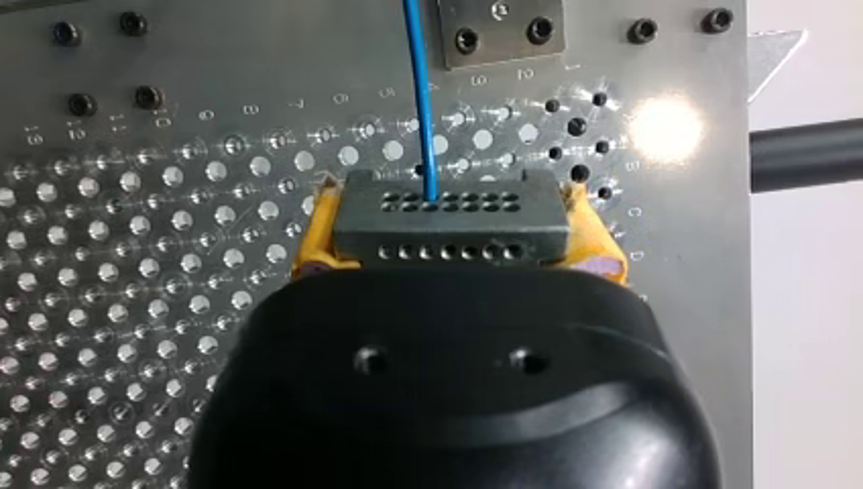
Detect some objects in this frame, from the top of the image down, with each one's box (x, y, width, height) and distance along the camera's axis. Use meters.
- metal bracket plate: [438, 0, 128, 67], 0.251 m
- black screw: [120, 12, 29, 25], 0.262 m
- black screw: [627, 18, 30, 27], 0.253 m
- black screw: [527, 18, 27, 27], 0.252 m
- black screw: [51, 22, 30, 25], 0.264 m
- black screw: [456, 29, 24, 26], 0.255 m
- black screw: [134, 86, 31, 24], 0.267 m
- black screw: [67, 94, 31, 24], 0.269 m
- black screw: [568, 118, 20, 19], 0.263 m
- black screw: [570, 165, 20, 18], 0.269 m

